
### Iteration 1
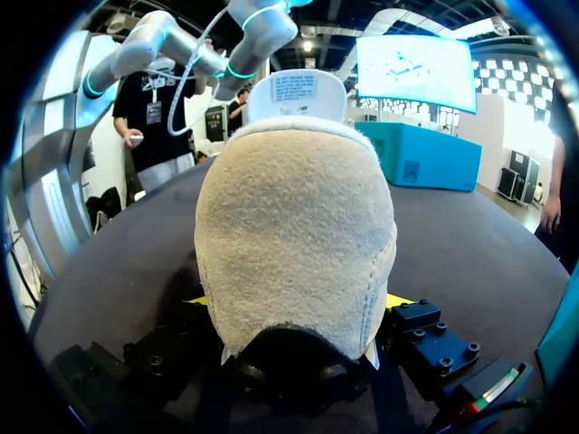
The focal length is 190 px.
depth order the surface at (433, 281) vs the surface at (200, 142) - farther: surface at (200, 142)

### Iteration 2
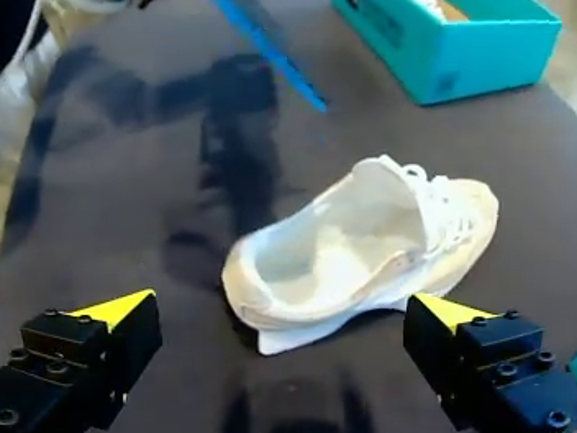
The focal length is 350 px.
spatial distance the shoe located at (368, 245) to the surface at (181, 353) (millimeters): 204
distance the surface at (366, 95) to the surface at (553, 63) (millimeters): 2523
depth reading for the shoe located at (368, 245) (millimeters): 293
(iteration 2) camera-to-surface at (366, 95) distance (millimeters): 481

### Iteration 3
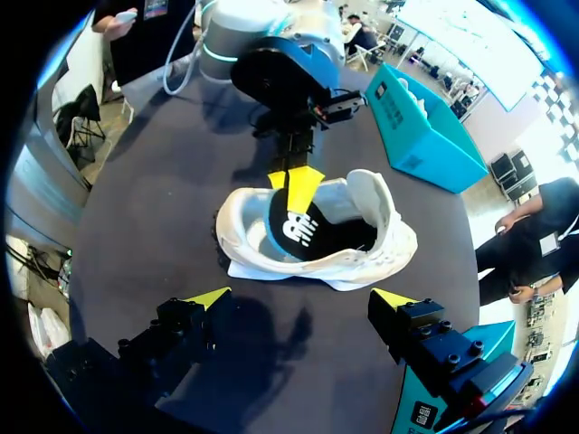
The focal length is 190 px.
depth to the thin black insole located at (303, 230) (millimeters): 169
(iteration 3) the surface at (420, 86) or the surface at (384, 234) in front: surface at (384, 234)

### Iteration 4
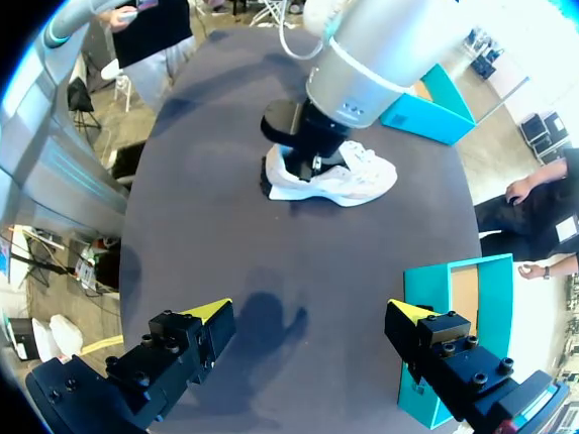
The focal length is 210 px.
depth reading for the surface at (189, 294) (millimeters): 366
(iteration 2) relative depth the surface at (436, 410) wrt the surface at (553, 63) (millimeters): -1586
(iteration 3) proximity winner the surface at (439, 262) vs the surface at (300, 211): surface at (300, 211)
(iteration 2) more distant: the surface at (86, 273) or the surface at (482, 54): surface at (482, 54)
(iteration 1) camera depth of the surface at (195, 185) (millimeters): 415
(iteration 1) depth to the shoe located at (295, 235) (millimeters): 54
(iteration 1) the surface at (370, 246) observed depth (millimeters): 58
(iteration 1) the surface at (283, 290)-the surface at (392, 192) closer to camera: surface at (283, 290)
